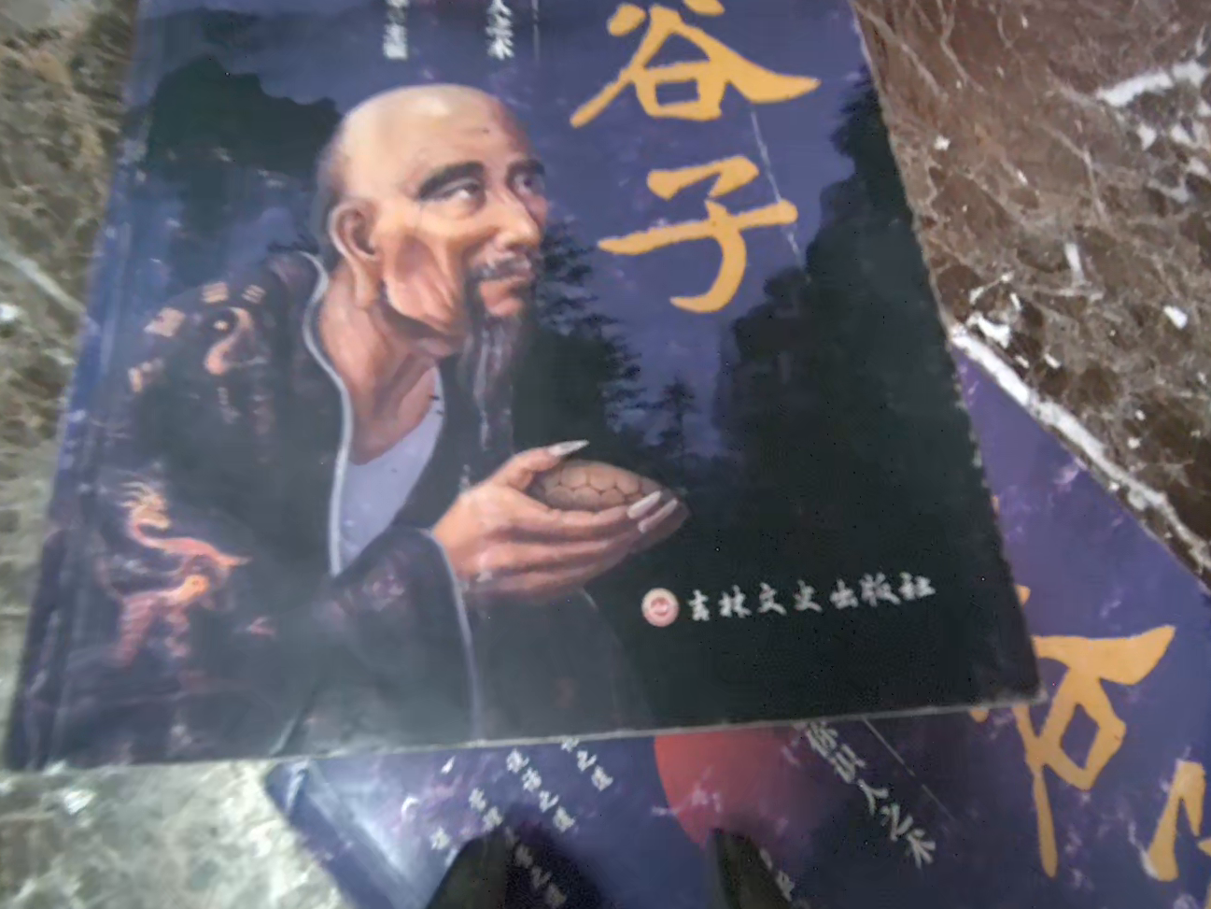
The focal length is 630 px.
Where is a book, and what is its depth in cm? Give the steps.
Location: (519, 450)
Endpoints: (81, 349), (937, 312)
Size in the image = sqrt((937 - 81)^2 + (349 - 312)^2) = 857 px
Physical size: about 14.4 cm
Distance from the camera = focal length * physical size / size in the image = 630 * 14.4 / 857 = 10.6 cm
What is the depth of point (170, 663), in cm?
9.2
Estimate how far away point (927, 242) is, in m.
0.156
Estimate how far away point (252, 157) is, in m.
0.118
